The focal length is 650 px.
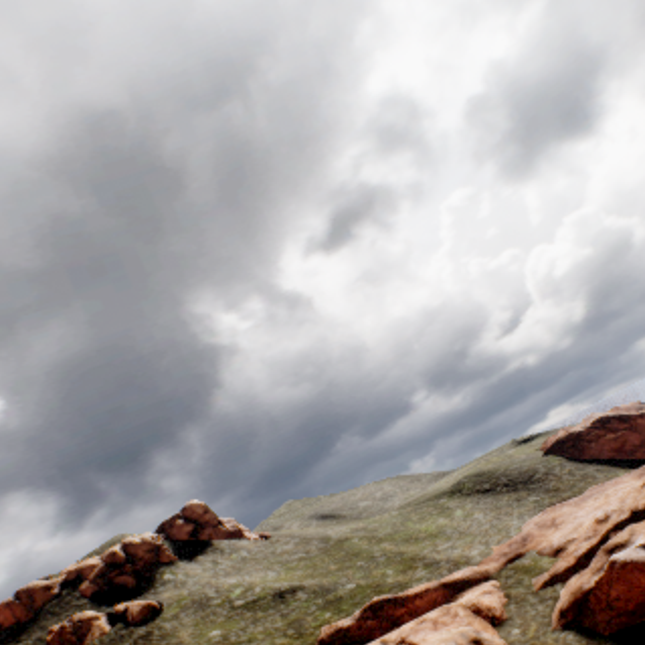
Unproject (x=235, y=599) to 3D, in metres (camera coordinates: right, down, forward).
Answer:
(-9.62, 31.74, 69.78)

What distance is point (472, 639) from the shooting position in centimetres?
3854

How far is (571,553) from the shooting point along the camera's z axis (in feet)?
178

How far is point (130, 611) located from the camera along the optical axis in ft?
231

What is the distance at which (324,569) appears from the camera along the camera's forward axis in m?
73.3

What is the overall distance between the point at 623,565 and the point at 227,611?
43349 mm

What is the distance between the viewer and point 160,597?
244ft

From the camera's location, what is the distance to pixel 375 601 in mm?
55927

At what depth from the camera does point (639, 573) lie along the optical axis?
4121 cm

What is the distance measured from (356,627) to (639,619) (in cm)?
2479

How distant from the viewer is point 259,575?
7607cm

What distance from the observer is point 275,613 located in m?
64.0

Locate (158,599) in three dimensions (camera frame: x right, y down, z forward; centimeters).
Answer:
(-1900, 3327, 7404)

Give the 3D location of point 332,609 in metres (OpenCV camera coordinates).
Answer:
(1.07, 29.66, 61.80)
